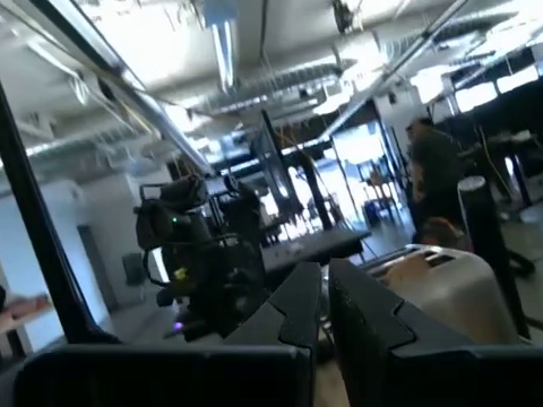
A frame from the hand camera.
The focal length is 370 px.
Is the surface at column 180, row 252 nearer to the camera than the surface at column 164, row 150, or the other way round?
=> Between the surface at column 164, row 150 and the surface at column 180, row 252, the one closer to the camera is the surface at column 180, row 252.
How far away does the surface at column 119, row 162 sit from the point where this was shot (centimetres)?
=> Looking through the camera, the surface at column 119, row 162 is about 535 centimeters away.
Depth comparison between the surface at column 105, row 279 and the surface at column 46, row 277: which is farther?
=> Of the surface at column 105, row 279 and the surface at column 46, row 277, the one farther from the camera is the surface at column 105, row 279.
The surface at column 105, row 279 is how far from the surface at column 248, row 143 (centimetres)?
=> A string stretched from the surface at column 248, row 143 to the surface at column 105, row 279 would measure 272 centimeters.
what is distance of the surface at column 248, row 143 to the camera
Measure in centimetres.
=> The estimated depth of the surface at column 248, row 143 from the camera is 539 centimeters.
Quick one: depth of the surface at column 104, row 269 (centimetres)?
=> The camera depth at the surface at column 104, row 269 is 511 centimeters.
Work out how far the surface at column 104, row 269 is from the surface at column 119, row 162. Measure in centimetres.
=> Going straight from the surface at column 104, row 269 to the surface at column 119, row 162 covers 151 centimeters.
